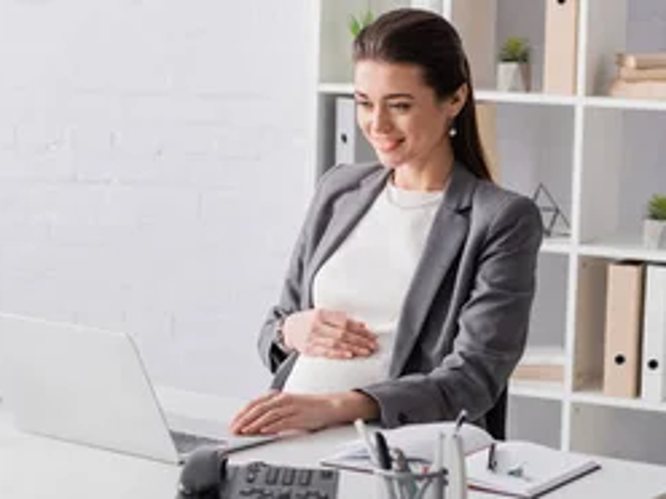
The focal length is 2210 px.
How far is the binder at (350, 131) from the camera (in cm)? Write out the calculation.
Edges: (350, 96), (351, 163)
True size ≈ 13.6 cm
Size in the image = √((351 − 350)² + (163 − 96)²) = 67 px
Distance from the camera = focal length × true size / size in the image = 2210 × 13.6 / 67 = 448.6 cm
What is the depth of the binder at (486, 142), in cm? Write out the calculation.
Edges: (488, 102), (493, 180)
True size ≈ 15.3 cm
Size in the image = √((493 − 488)² + (180 − 102)²) = 78 px
Distance from the camera = focal length × true size / size in the image = 2210 × 15.3 / 78 = 433.5 cm
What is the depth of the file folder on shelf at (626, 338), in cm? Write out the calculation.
Edges: (627, 261), (621, 397)
True size ≈ 25.6 cm
Size in the image = √((627 − 621)² + (397 − 261)²) = 136 px
Distance from the camera = focal length × true size / size in the image = 2210 × 25.6 / 136 = 416.0 cm
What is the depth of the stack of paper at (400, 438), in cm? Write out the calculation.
Edges: (320, 463), (493, 439)
True size ≈ 20.3 cm
Size in the image = √((493 − 320)² + (463 − 439)²) = 175 px
Distance from the camera = focal length × true size / size in the image = 2210 × 20.3 / 175 = 256.4 cm
